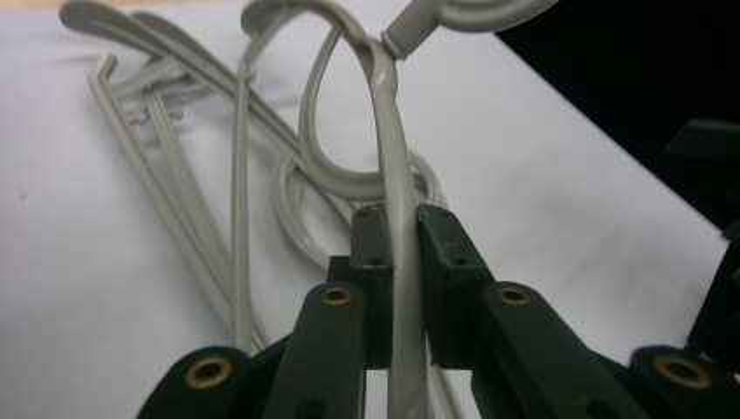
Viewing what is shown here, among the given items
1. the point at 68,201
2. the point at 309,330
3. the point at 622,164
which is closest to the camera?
the point at 309,330

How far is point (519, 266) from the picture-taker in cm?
30.8

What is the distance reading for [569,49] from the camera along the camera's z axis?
840 mm

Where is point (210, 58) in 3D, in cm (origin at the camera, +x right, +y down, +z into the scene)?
(-12.1, -11.5, 28.8)

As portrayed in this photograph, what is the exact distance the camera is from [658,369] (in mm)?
54

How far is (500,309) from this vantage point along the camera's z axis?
0.216ft

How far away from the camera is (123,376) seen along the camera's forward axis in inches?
6.77

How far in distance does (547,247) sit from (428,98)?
190mm

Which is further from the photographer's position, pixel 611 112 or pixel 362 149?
pixel 611 112

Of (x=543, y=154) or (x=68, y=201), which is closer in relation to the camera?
(x=68, y=201)

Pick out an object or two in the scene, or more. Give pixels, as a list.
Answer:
- grey hanger [390, 131]

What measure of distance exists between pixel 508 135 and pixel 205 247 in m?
0.335

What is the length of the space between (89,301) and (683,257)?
519 millimetres

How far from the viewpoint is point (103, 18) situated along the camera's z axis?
0.243 m

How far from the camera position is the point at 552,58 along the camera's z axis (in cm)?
87.0

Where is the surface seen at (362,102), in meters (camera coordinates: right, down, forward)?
(-0.006, -0.100, 0.354)

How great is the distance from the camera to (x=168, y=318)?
19.2cm

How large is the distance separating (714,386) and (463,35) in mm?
547
